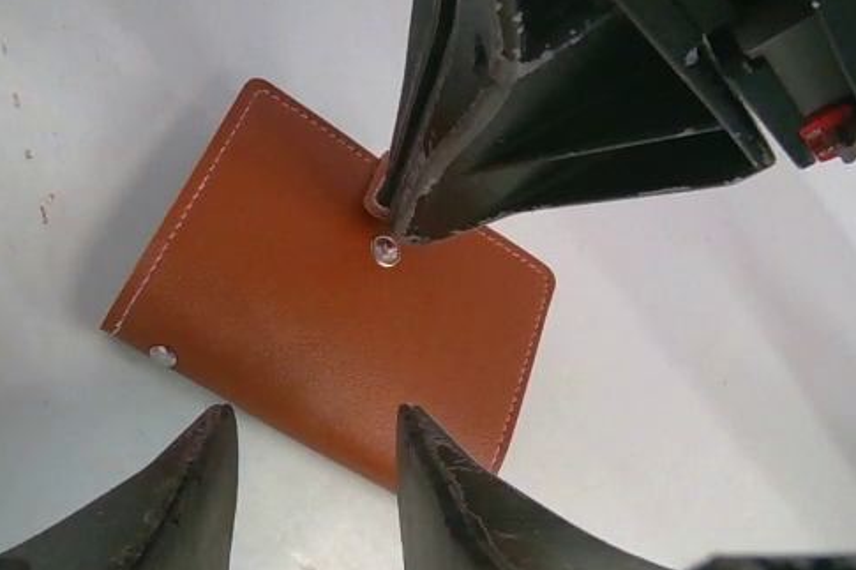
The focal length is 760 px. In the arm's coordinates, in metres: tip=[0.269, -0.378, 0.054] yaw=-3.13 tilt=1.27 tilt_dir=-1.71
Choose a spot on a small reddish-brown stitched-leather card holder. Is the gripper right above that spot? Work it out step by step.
Small reddish-brown stitched-leather card holder: pixel (327, 337)
Going straight down, the gripper lands at: (237, 463)
Offset right in the picture ≈ 0.016 m
Offset up in the picture ≈ 0.030 m
Picture right, in the arm's axes = (cos(yaw), sin(yaw)) = (cos(-3.13), sin(-3.13)) = (-1.000, -0.012)
Picture up, in the arm's axes = (-sin(yaw), cos(yaw)) = (0.012, -1.000)
Move = offset right · picture right + offset up · picture up = 0.016 · (-1.000, -0.012) + 0.030 · (0.012, -1.000) = (-0.016, -0.030) m
Target = tip + move = (0.269, -0.378) + (-0.016, -0.030) = (0.253, -0.408) m
Distance to move = √((-0.016)² + (-0.030)²) = 0.034 m
Lined up (within 0.02 m)? 0.034 ≥ 0.02, so no
